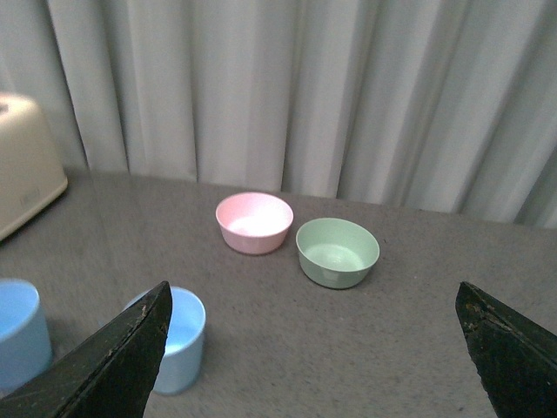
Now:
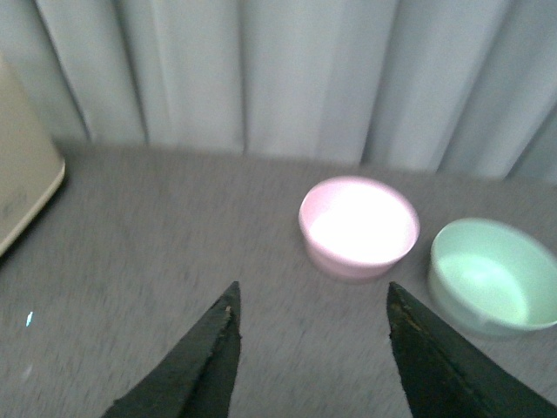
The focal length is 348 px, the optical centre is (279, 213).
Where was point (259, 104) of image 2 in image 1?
[207, 147]
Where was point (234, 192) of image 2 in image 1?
[183, 204]
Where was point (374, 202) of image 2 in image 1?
[274, 209]
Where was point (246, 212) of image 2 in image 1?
[188, 215]
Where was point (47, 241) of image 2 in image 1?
[48, 224]
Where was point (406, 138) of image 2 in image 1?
[308, 173]
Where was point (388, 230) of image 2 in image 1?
[279, 226]
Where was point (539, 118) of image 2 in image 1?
[393, 162]
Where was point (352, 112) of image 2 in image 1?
[267, 153]
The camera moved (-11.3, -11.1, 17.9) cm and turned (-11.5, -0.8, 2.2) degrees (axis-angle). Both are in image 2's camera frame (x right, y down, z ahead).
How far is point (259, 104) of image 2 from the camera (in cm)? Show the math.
Match in image 1: (207, 147)
Lens distortion: small
With the camera's turn undone = (207, 147) rotated by (11.5, 0.8, -2.2) degrees = (204, 74)
Parallax in x = 204 - 259 = -55 px
Pixels from centre = 204 - 279 = -75 px
Depth = (focal length * move right - pixels from centre * move ahead) / parallax = (348 * (-11.3) - (-75) * 17.9) / (-55) = (-3932.4 - (-1342.5)) / (-55) = -2589.9 / (-55) = 47.1 cm
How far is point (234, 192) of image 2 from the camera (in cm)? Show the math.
Match in image 1: (183, 204)
Lens distortion: small
With the camera's turn undone = (183, 204) rotated by (11.5, 0.8, -2.2) degrees = (184, 137)
Parallax in y = 137 - 192 = -55 px
Pixels from centre = 137 - 213 = -76 px
Depth = (focal length * move down - pixels from centre * move ahead) / parallax = (348 * (-11.1) - (-76) * 17.9) / (-55) = (-3862.8 - (-1360.4)) / (-55) = -2502.4 / (-55) = 45.5 cm
